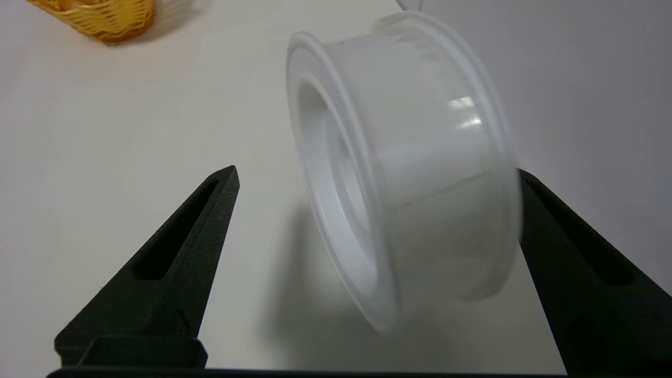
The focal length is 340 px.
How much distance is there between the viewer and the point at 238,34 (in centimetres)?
32.3

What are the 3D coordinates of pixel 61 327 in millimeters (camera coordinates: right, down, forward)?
(-130, 63, 158)

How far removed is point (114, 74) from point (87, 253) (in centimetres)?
16.4

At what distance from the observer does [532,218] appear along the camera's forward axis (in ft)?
0.35

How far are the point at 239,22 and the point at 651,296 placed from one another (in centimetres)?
36.4

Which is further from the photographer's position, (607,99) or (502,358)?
(607,99)

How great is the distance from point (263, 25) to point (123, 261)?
25.8cm

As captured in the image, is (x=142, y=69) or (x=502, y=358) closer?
(x=502, y=358)

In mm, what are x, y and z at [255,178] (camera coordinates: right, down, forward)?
(-55, -10, 226)

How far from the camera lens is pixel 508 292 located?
187mm

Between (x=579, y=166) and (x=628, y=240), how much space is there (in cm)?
4.9

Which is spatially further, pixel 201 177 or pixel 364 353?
pixel 201 177

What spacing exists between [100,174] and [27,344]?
10.2cm

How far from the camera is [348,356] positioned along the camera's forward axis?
16.2 centimetres

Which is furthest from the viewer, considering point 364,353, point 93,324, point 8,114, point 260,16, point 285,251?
point 260,16

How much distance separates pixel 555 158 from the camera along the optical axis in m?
0.21

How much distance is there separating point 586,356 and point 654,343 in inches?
0.64

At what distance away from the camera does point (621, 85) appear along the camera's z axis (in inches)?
8.83

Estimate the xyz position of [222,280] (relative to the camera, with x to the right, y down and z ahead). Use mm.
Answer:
(-61, 46, 181)

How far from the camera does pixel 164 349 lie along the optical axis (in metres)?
0.06

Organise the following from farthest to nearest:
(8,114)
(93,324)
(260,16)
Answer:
(260,16)
(8,114)
(93,324)

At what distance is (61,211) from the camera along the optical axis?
198 millimetres

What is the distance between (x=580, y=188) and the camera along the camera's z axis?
0.20 metres
